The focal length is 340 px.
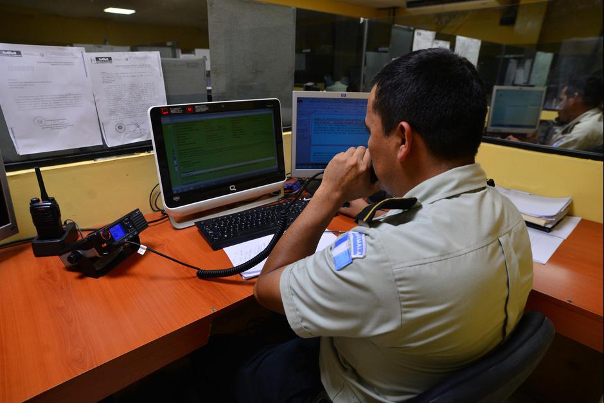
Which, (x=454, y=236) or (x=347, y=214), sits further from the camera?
(x=347, y=214)

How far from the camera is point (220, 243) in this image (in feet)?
3.66

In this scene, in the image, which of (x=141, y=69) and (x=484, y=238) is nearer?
(x=484, y=238)

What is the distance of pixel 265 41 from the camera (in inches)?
63.5

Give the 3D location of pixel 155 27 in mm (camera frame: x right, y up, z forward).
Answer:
(-807, 954, 1858)

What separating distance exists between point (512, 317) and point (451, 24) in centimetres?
283

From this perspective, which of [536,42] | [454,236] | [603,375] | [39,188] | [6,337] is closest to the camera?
[454,236]

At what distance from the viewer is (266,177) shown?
1438 millimetres

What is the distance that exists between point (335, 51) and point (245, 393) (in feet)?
16.4

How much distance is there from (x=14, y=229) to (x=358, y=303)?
42.3 inches

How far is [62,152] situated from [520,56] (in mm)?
5084

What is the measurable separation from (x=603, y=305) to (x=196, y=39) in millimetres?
1886

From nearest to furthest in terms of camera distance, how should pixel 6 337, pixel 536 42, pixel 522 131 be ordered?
1. pixel 6 337
2. pixel 522 131
3. pixel 536 42

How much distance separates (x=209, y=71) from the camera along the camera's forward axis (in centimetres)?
150

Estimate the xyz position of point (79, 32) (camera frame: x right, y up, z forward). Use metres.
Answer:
(-1.03, 0.78, 1.56)

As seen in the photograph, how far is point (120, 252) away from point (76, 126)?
1.59 feet

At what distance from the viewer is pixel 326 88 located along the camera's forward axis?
3328 mm

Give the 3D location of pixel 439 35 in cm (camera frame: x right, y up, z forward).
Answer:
(111, 135, 274)

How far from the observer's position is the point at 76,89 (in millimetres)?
1136

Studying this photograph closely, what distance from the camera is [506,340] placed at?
644 mm

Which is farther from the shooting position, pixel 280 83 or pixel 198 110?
pixel 280 83

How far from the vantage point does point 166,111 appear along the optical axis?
113 centimetres

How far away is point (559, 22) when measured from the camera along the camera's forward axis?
2504 mm
